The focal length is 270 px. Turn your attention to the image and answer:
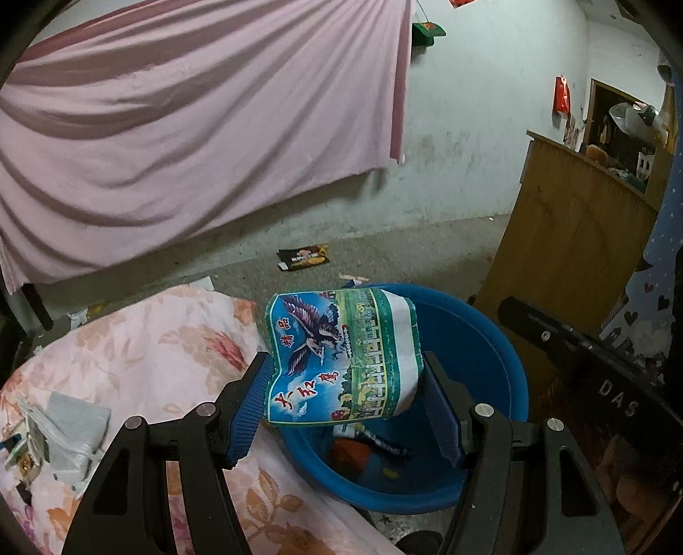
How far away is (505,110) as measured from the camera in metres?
1.224

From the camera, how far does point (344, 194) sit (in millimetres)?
1167

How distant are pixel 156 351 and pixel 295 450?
0.144m

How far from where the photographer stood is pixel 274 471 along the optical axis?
5.86 inches

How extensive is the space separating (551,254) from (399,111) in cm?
78.7

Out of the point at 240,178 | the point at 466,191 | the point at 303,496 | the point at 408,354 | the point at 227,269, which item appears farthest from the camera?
the point at 466,191

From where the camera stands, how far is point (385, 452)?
0.367 meters

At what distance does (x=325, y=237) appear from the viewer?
4.146 feet

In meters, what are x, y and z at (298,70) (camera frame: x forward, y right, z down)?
(0.708, -0.149, -0.719)

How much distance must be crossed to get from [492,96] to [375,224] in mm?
1119

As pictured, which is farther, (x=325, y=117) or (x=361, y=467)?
(x=325, y=117)

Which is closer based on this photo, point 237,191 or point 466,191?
point 237,191

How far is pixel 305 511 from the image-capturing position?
12.7 centimetres

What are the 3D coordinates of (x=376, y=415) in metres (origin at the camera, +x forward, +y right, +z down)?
(0.095, 0.014, 0.054)

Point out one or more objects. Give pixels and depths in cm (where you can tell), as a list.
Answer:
- dark wrapper (304, 258): 116.5 cm
- floral cloth (146, 356): 17.6 cm
- red wrapper (352, 456): 36.5 cm
- blue basin (506, 356): 25.3 cm
- wooden cabinet (571, 257)

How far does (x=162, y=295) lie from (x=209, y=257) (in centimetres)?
86.9

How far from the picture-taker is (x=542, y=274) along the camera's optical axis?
0.543m

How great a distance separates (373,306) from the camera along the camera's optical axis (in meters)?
0.108
